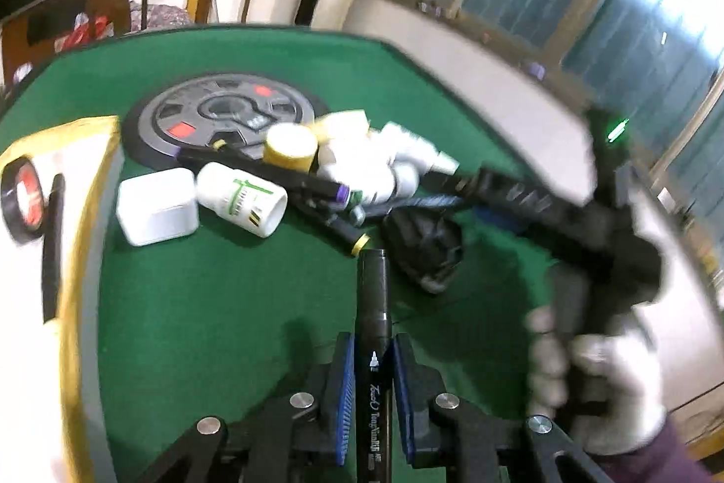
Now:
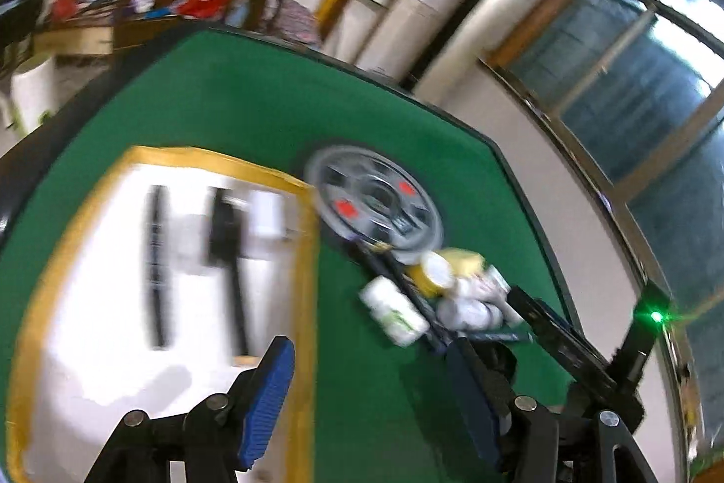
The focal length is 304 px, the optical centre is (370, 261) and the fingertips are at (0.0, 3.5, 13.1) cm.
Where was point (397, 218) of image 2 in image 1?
[250, 120]
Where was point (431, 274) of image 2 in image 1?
[278, 144]
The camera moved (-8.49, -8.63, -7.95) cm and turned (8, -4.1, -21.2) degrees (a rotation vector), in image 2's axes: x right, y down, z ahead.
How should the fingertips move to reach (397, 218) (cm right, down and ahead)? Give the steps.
In image 1: (250, 120)
Lens distortion: too large to triangulate
Depth ≈ 37.4 cm
Right of the camera = (x - centre x) × depth / focal length = (397 - 370) × 37.4 / 304 = 3.3 cm
Down from the camera = (y - centre y) × depth / focal length = (218 - 261) × 37.4 / 304 = -5.3 cm
Offset = (right, down, depth) - fingertips = (3.3, -5.3, 37.4) - (0.0, 3.5, 13.1) = (3.3, -8.8, 24.3) cm
Would the fingertips close on that exact spot? no
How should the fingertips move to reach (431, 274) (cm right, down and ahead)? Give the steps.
In image 1: (278, 144)
Lens distortion: too large to triangulate
Depth ≈ 30.0 cm
Right of the camera = (x - centre x) × depth / focal length = (431 - 370) × 30.0 / 304 = 6.0 cm
Down from the camera = (y - centre y) × depth / focal length = (274 - 261) × 30.0 / 304 = 1.3 cm
Offset = (right, down, depth) - fingertips = (6.0, 1.3, 30.0) - (0.0, 3.5, 13.1) = (6.0, -2.2, 16.9) cm
Would the fingertips close on that exact spot? no
